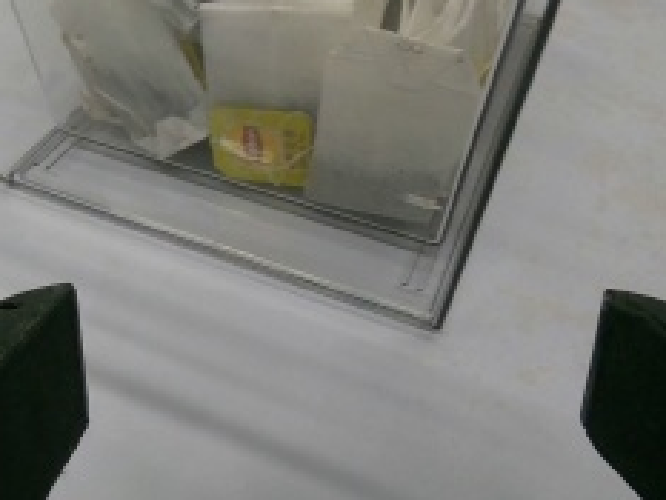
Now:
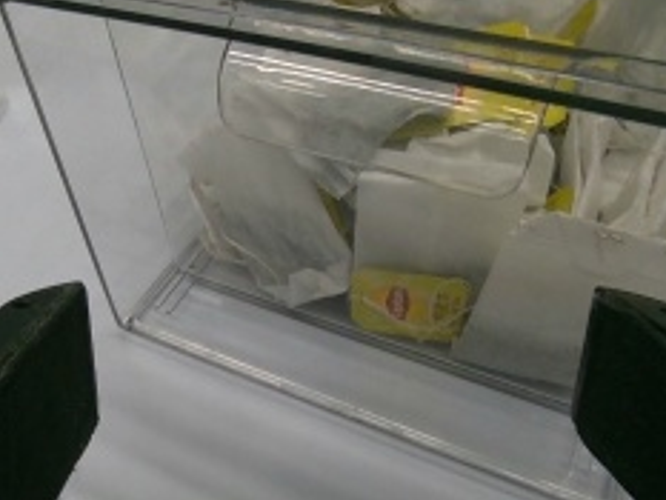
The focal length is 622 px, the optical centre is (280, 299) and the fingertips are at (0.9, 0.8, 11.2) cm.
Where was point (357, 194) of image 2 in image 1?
[201, 26]
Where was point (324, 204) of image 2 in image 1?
[180, 45]
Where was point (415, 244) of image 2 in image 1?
[259, 78]
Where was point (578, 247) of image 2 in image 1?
[387, 61]
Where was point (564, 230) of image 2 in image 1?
[373, 44]
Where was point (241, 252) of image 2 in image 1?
[114, 107]
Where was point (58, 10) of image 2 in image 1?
out of view
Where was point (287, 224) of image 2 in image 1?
[150, 71]
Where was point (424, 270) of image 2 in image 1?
[270, 105]
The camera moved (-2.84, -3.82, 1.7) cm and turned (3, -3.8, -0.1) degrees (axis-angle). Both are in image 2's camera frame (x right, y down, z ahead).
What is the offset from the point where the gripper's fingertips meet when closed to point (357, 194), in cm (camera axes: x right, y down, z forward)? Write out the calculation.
Match in image 1: (201, 26)
Lens distortion: small
Corrected for the turn = (201, 26) rotated by (-3, 3.8, 0.1) degrees = (244, 65)
Shift in y = 65 - 194 = -129 px
Pixels from centre = 65 - 299 = -234 px
Depth = (focal length × move down - pixels from centre × move ahead) / shift = (622 × (-3.82) - (-234) × 1.7) / (-129) = (-2376.04 - (-397.8)) / (-129) = -1978.24 / (-129) = 15.3 cm
Right of the camera = (x - centre x) × depth / focal length = (357 - 280) × 15.3 / 622 = 1.9 cm
Down from the camera = (y - centre y) × depth / focal length = (194 - 299) × 15.3 / 622 = -2.6 cm
From the fingertips = (right, down, depth) - fingertips = (1.9, -2.6, 15.3) - (0.9, 0.8, 11.2) = (1.0, -3.4, 4.1) cm
Between the fingers? no
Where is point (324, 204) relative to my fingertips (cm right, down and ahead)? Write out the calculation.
Match in image 1: (180, 45)
Lens distortion: small
Corrected for the turn = (180, 45) rotated by (-3, 3.8, 0.1) degrees = (224, 84)
Shift in y = 84 - 204 = -120 px
Pixels from centre = 84 - 299 = -215 px
Depth = (focal length × move down - pixels from centre × move ahead) / shift = (622 × (-3.82) - (-215) × 1.7) / (-120) = (-2376.04 - (-365.5)) / (-120) = -2010.54 / (-120) = 16.8 cm
Right of the camera = (x - centre x) × depth / focal length = (324 - 280) × 16.8 / 622 = 1.2 cm
Down from the camera = (y - centre y) × depth / focal length = (204 - 299) × 16.8 / 622 = -2.6 cm
From the fingertips = (right, down, depth) - fingertips = (1.2, -2.6, 16.8) - (0.9, 0.8, 11.2) = (0.3, -3.4, 5.6) cm
Between the fingers? no
